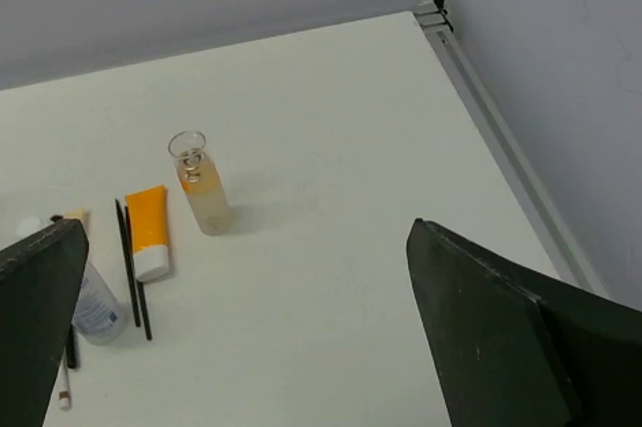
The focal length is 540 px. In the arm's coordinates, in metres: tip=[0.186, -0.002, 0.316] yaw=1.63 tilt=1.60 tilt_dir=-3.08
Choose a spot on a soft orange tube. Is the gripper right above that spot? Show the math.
Soft orange tube: at (145, 205)
Going straight down, the gripper lands: below the image
Error right in the image ~ -0.165 m
Error up in the image ~ 0.264 m
Image right, in the arm's axes = (cos(yaw), sin(yaw)) = (cos(1.63), sin(1.63)) = (-0.059, 0.998)
Image up, in the arm's axes = (-sin(yaw), cos(yaw)) = (-0.998, -0.059)
Move = error right * image right + error up * image up = -0.165 * (-0.059, 0.998) + 0.264 * (-0.998, -0.059) = (-0.254, -0.180) m
Target = tip + move = (0.186, -0.002) + (-0.254, -0.180) = (-0.068, -0.182) m
Distance to move = sqrt((-0.254)**2 + (-0.180)**2) = 0.311 m
Lined up (within 0.02 m)? 0.311 >= 0.02, so no
